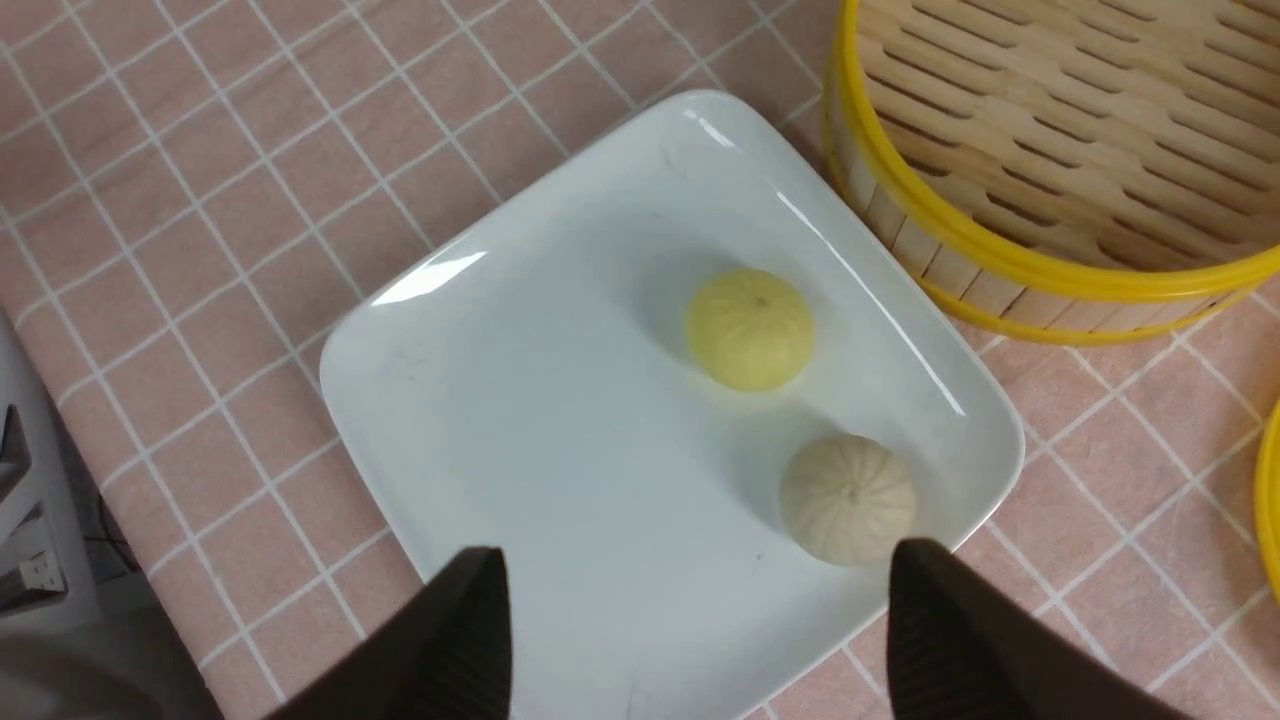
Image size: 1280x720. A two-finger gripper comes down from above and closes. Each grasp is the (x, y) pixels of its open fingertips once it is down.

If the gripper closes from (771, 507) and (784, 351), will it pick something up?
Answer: No

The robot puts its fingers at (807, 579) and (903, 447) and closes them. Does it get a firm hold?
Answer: Yes

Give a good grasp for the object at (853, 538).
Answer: [[764, 455], [924, 552]]

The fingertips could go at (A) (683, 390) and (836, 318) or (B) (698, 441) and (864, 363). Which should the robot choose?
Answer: A

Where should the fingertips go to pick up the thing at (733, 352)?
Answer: [[665, 337], [836, 339]]

